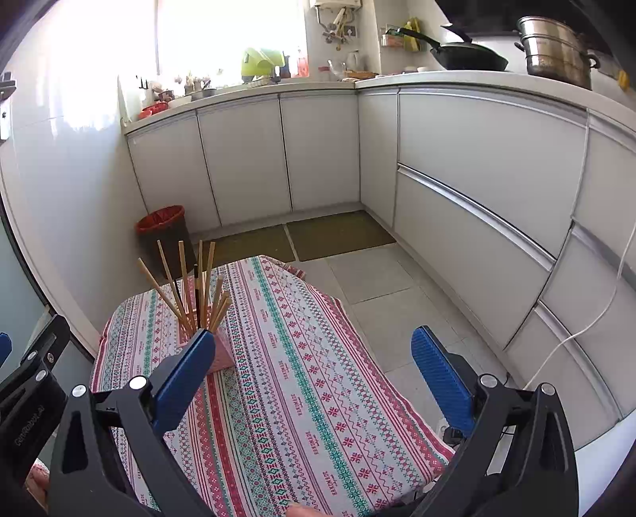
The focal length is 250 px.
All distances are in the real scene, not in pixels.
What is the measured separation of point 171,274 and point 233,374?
2.835 feet

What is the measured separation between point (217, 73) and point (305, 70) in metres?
0.613

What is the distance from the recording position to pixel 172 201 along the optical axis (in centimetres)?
110.8

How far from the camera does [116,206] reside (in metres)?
0.775

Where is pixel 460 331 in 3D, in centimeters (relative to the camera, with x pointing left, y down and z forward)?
(-49.7, 23.4, 70.3)

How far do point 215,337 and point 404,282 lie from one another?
30.48 inches

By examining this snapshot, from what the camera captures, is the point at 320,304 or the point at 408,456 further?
the point at 320,304

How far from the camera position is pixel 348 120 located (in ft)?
3.618

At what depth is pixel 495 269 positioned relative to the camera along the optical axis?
53.4 centimetres

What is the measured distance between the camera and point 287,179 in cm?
122.2

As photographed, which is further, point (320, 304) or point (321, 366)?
point (320, 304)

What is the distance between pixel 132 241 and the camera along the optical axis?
0.906 m

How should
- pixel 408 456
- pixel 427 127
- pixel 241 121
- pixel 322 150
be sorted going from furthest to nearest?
1. pixel 322 150
2. pixel 241 121
3. pixel 427 127
4. pixel 408 456

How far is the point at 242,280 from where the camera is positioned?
59.8cm

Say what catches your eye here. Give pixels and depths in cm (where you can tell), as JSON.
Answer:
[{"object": "holder", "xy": [221, 352], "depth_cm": 37.6}, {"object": "cloth", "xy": [318, 378], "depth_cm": 37.9}, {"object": "wok", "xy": [469, 56]}]

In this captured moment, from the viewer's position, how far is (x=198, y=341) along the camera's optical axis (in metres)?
0.094

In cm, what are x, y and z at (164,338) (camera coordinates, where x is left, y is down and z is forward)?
(33.7, 17.0, 46.0)

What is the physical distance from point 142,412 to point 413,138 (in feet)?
3.130
